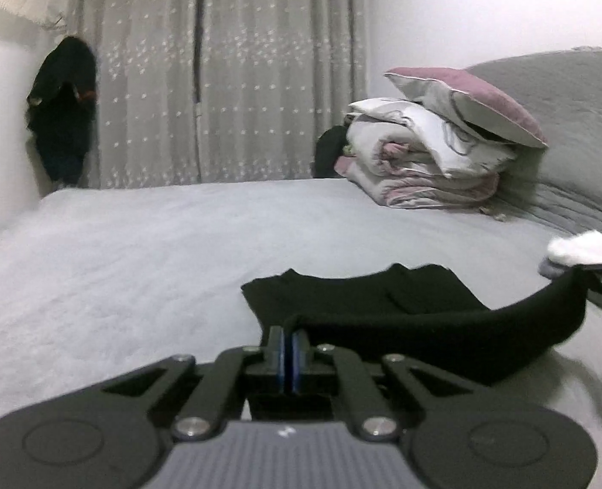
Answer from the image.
| distance camera to point [486, 270] (centimeters) | 53.4 |
| point [457, 297] depth (centimeters) | 42.4 |
| depth to point [237, 170] (centimeters) | 237.2 |
| direct distance point [472, 153]–point [375, 80] (centimeters) | 171.3 |
| more distant: point [472, 153] or point [375, 80] | point [375, 80] |
| proximity winner point [77, 380] vs point [150, 146] | point [77, 380] |
| distance between point [237, 170] and point [457, 297] (centimeters) | 217.2 |
